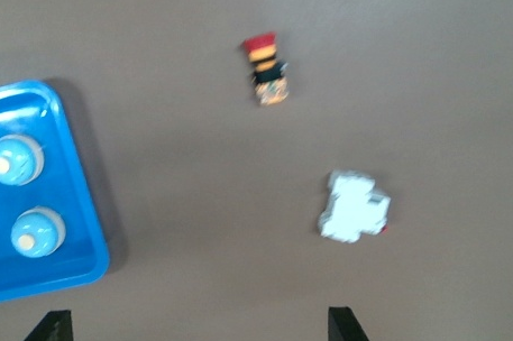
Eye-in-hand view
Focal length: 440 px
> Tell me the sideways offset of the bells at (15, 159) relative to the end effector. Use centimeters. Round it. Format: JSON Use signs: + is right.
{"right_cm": -24}
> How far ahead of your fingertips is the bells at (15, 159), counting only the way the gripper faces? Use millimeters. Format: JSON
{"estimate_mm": 362}
